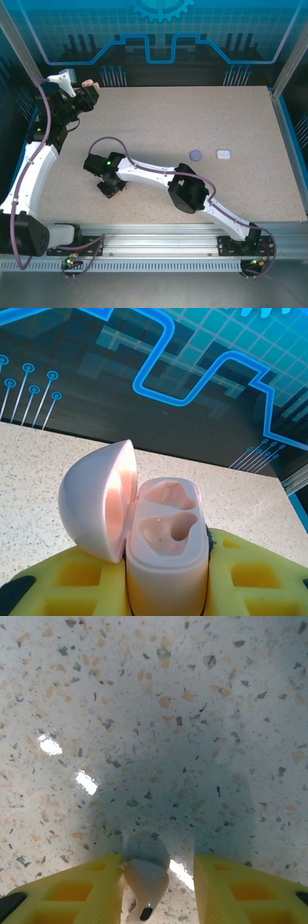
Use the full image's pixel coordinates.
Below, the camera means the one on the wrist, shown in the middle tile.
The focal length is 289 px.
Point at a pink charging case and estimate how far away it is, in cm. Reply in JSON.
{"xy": [168, 555], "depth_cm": 6.8}
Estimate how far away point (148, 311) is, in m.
0.420
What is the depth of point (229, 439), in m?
0.710
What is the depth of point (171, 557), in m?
0.064
